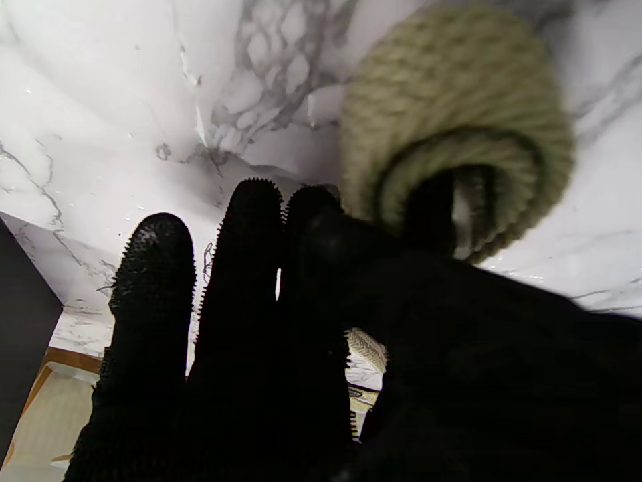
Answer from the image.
Give me the range from the camera to the coil @ (458, 128). Give it in cm.
about 8 cm
Is the surface at (47, 246) nearer than 9 cm to the camera or not? Yes or no?
no
Tell which is farther away: the surface at (632, 31) or the surface at (20, 320).
the surface at (20, 320)
Distance of the surface at (598, 308) from the lens (cm)?
about 21 cm
The surface at (374, 283) or the surface at (32, 196): which one is farther away from the camera?
the surface at (32, 196)
